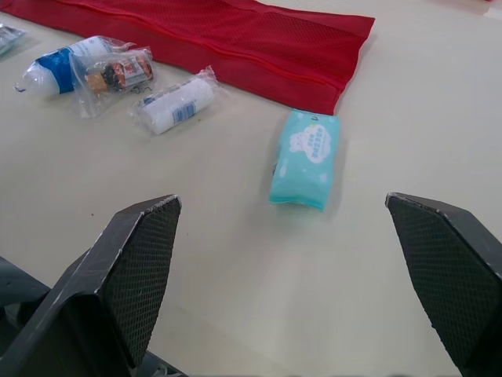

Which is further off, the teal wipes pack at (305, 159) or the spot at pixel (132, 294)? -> The teal wipes pack at (305, 159).
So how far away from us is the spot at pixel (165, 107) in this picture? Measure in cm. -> 27.1 centimetres.
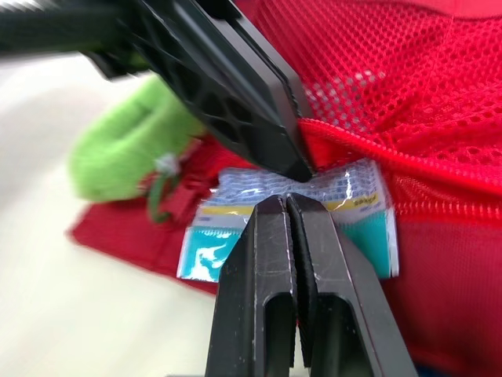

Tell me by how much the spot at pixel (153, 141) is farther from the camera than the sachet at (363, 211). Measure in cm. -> 3.6 centimetres.
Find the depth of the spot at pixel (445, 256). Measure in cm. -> 7.9 centimetres.
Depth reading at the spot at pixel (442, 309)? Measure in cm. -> 7.6 centimetres.
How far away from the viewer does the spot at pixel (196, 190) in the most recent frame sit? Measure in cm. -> 12.6 centimetres.
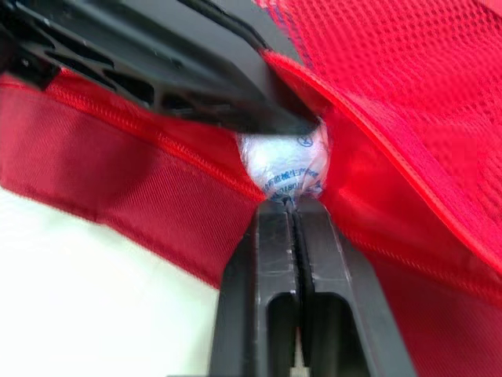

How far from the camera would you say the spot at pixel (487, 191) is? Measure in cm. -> 9.6 centimetres.
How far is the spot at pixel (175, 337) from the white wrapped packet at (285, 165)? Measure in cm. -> 6.5 centimetres.
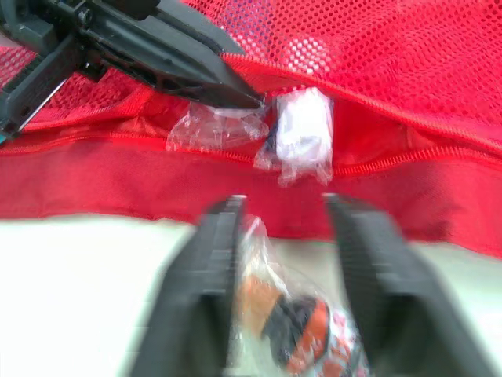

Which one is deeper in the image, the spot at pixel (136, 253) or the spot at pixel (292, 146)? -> The spot at pixel (136, 253).
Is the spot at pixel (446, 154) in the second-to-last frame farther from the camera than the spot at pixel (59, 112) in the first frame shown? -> Nope.
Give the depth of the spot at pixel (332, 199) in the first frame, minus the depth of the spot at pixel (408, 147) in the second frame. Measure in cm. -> 12.9 centimetres.
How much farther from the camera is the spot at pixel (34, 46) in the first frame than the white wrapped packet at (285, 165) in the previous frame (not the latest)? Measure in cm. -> 26.2 centimetres.
